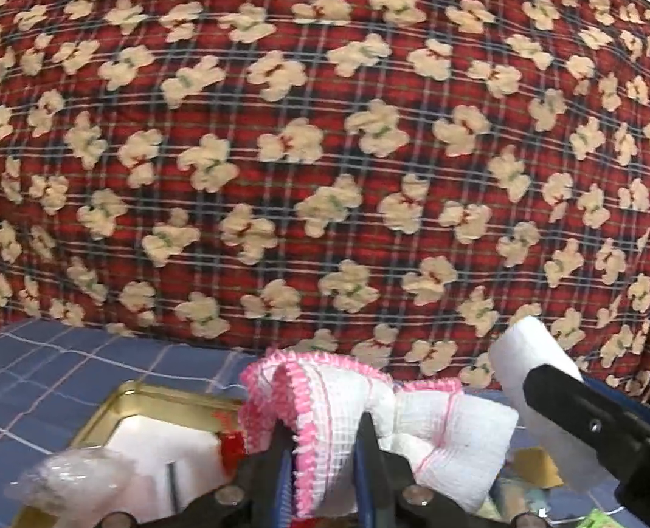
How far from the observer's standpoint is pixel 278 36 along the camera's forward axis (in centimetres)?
42.2

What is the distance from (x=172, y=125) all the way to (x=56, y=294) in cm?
33.0

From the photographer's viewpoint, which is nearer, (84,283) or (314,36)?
(314,36)

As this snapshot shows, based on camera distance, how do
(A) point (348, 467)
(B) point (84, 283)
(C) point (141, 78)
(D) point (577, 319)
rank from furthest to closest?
(D) point (577, 319)
(B) point (84, 283)
(C) point (141, 78)
(A) point (348, 467)

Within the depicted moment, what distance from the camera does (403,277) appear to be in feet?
1.59

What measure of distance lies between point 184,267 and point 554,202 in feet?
1.74

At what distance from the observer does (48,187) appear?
419 millimetres

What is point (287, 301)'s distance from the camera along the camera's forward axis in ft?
1.58

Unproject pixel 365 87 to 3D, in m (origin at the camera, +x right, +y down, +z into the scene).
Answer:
(0.049, -0.223, 0.425)

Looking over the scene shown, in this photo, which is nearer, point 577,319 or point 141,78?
point 141,78

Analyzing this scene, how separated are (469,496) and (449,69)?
484 mm

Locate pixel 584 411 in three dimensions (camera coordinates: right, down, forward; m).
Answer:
(0.090, 0.046, 0.097)

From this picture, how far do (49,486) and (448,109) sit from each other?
54.3 centimetres

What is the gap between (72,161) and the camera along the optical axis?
16.41 inches

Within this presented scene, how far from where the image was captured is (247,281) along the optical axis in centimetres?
47.1

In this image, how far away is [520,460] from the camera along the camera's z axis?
0.30 m

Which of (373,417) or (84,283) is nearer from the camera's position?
(373,417)

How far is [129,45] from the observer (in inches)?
15.82

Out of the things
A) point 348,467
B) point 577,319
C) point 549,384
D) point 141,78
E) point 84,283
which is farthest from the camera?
point 577,319

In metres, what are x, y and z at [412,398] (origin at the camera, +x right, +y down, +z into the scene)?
(0.032, 0.047, 0.124)

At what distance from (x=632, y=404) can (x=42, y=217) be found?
64.7cm

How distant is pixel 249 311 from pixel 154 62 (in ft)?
1.21

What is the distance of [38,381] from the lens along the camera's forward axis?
0.32 metres
